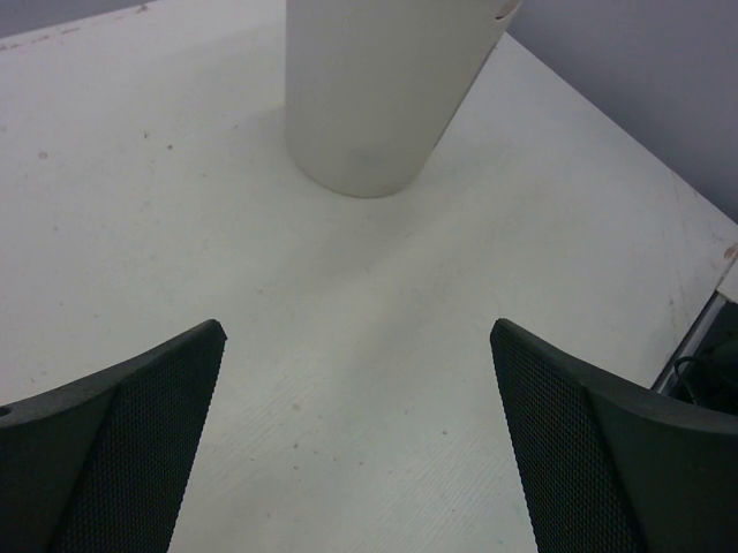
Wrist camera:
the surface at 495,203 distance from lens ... 50.9 centimetres
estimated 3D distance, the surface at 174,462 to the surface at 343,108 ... 31.1 centimetres
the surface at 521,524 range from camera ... 35.3 centimetres
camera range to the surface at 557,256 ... 49.4 centimetres
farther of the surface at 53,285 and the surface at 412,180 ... the surface at 412,180
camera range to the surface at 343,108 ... 36.6 centimetres
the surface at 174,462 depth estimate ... 12.0 centimetres
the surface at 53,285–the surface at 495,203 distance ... 43.2 centimetres
